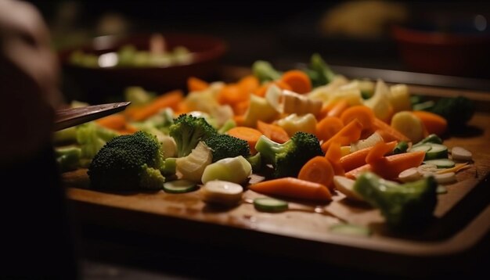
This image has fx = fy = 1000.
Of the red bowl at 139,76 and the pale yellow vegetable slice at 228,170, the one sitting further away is the red bowl.
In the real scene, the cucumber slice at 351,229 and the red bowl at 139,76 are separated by 48.0 centimetres, point to point.
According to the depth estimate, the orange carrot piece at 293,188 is 77.7 centimetres from the camera.
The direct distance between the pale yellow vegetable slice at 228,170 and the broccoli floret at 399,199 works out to 15.0 centimetres.
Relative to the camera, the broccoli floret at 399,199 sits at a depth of 71.3 centimetres.
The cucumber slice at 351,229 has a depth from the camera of 71.3 centimetres.
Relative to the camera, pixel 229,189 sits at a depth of 76.7 centimetres.
